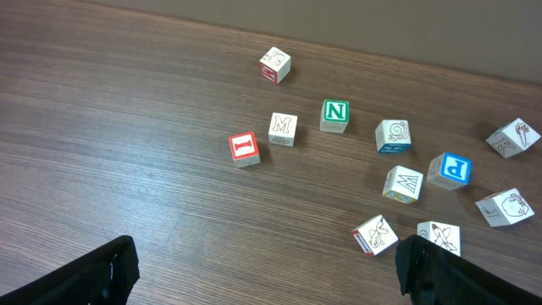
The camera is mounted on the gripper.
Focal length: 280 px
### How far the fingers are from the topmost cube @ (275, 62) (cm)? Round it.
The fingertips are 31 centimetres from the topmost cube @ (275, 62).

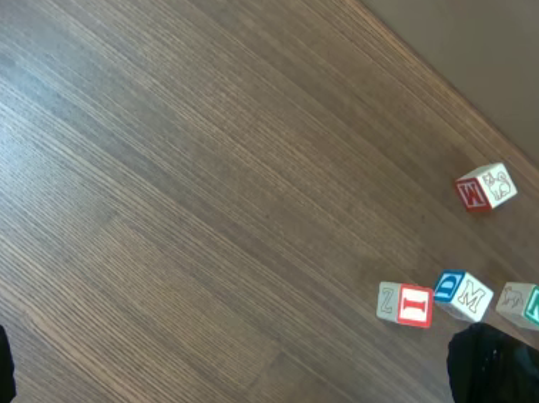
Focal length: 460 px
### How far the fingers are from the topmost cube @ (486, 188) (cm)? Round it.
The fingertips are 36 centimetres from the topmost cube @ (486, 188).

